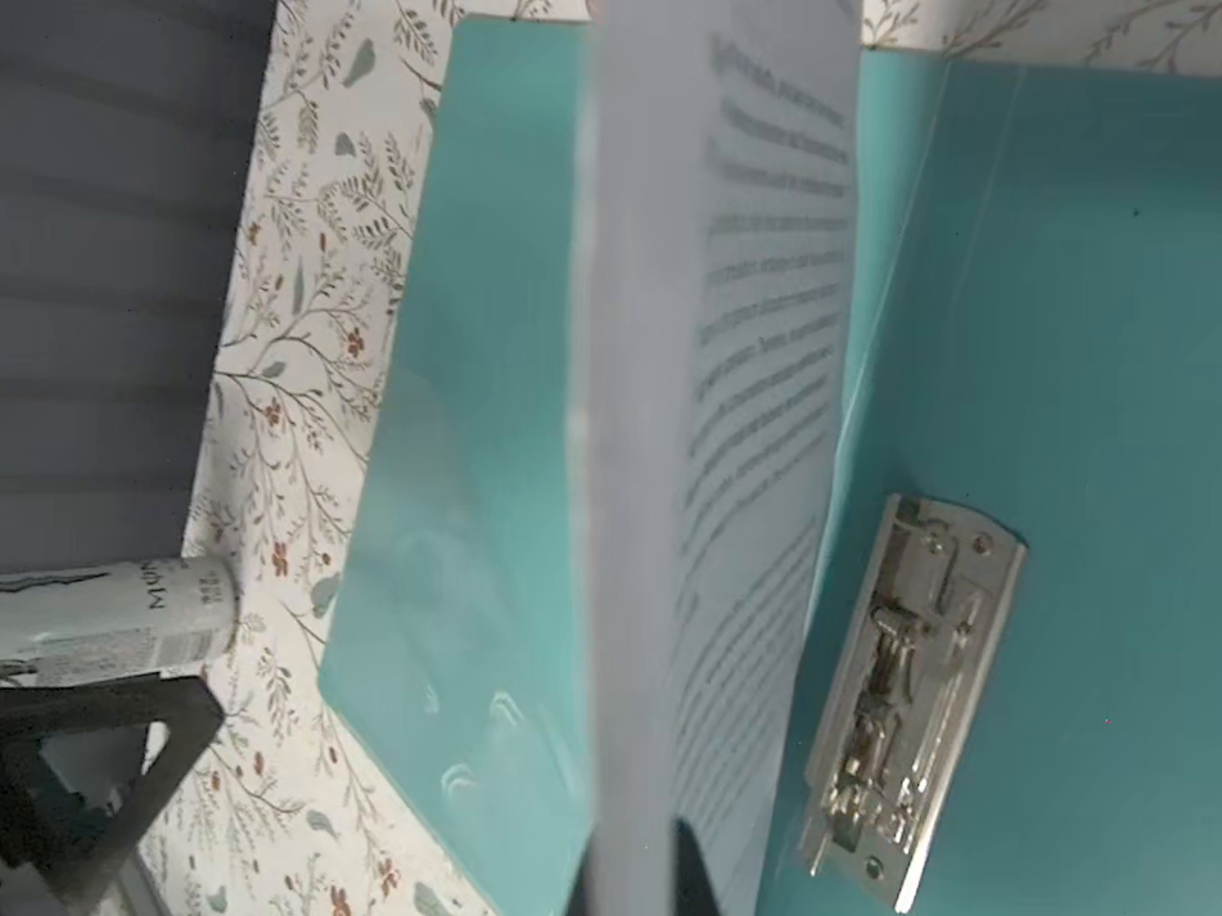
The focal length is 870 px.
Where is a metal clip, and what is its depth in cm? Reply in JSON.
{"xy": [934, 605], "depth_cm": 22.3}
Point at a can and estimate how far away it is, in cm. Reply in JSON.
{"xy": [138, 616], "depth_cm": 45.7}
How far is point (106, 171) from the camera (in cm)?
51.6
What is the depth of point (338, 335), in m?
0.441
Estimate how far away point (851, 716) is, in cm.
23.5
